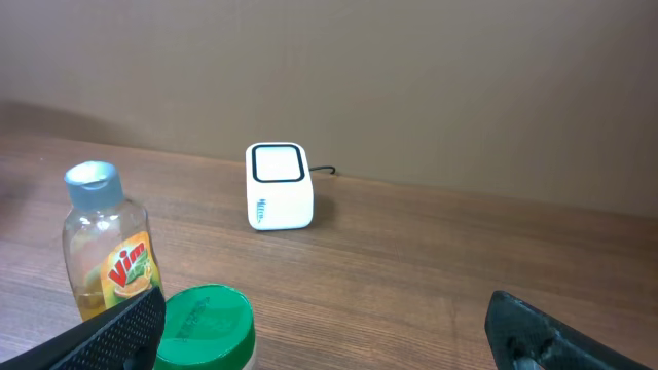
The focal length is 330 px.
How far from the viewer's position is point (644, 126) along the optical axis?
50.8 cm

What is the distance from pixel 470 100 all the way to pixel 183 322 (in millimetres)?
517

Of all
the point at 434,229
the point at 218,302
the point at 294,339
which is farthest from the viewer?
the point at 434,229

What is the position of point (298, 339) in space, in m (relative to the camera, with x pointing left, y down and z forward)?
(0.025, 0.142, 0.303)

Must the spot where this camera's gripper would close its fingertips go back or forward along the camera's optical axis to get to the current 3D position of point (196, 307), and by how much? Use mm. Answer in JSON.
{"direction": "forward", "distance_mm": 129}

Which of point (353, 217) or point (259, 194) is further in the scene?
point (353, 217)

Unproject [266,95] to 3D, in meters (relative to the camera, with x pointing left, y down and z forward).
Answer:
(0.108, -0.163, 0.611)

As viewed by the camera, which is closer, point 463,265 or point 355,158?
point 463,265

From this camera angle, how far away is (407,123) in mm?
580

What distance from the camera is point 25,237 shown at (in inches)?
16.32

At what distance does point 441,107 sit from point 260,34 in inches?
13.04

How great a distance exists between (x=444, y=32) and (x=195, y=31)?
42.4 centimetres

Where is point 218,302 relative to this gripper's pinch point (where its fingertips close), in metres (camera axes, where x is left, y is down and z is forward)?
(0.074, 0.047, 0.134)

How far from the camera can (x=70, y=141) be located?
0.730 metres

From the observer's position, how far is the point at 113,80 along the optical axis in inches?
26.21

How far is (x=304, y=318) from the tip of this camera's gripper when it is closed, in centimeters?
25.2

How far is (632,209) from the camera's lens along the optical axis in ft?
1.841

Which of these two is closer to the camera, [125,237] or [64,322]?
[125,237]

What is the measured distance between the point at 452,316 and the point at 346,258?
135mm

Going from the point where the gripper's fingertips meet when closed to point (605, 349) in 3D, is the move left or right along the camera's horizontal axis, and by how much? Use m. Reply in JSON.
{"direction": "right", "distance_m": 0.053}

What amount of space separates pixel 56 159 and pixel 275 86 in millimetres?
448

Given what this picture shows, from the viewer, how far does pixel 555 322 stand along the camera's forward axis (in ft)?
0.236

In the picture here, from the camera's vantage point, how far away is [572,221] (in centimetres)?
53.3

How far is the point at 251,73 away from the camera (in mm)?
601

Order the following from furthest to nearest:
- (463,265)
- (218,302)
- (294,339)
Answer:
(463,265), (294,339), (218,302)

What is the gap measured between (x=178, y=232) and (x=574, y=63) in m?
0.619

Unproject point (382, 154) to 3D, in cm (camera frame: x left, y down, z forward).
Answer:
(-10.5, -5.3, 61.3)
